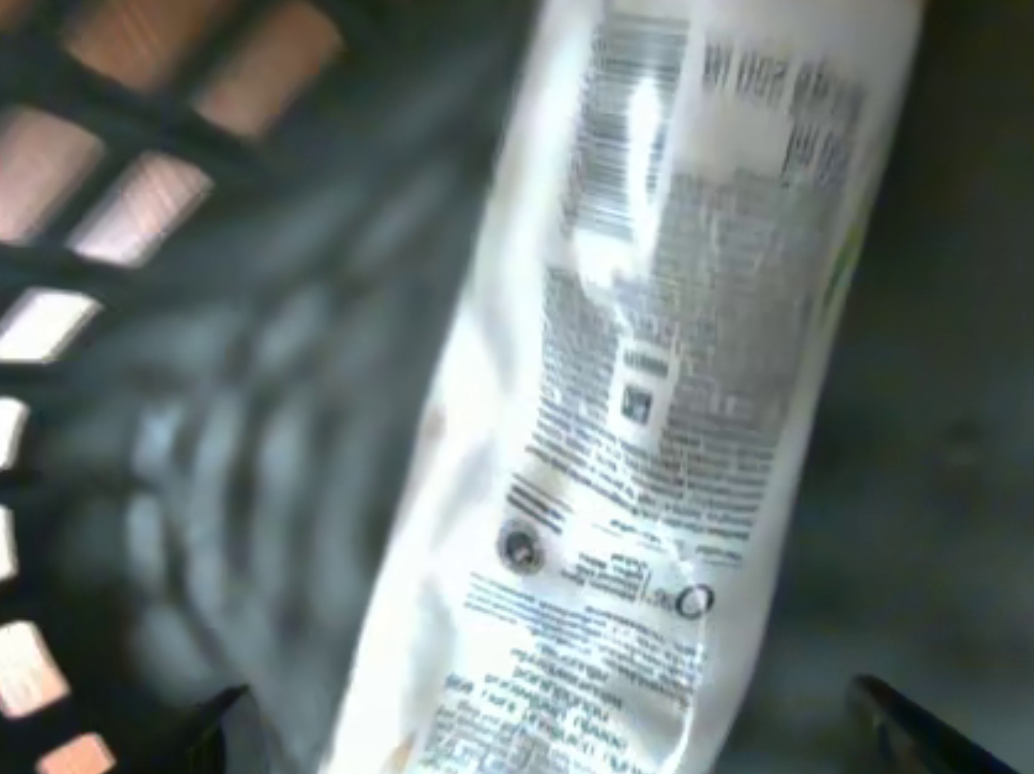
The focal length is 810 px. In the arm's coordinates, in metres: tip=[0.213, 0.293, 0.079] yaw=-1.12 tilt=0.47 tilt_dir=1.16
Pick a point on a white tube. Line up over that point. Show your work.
White tube: pixel (565, 624)
Going straight down, the gripper lands at: (603, 656)
Offset right in the picture ≈ -0.006 m
Offset up in the picture ≈ 0.004 m
Picture right, in the arm's axes = (cos(yaw), sin(yaw)) = (cos(-1.12), sin(-1.12)) = (0.436, -0.900)
Picture up, in the arm's axes = (-sin(yaw), cos(yaw)) = (0.900, 0.436)
Move = offset right · picture right + offset up · picture up = -0.006 · (0.436, -0.900) + 0.004 · (0.900, 0.436) = (0.001, 0.007) m
Goal = tip + move = (0.213, 0.293) + (0.001, 0.007) = (0.214, 0.300) m
Length of the move = √(0.001² + 0.007²) = 0.007 m
Lined up before moving (within 0.02 m)? 0.007 < 0.02, so yes
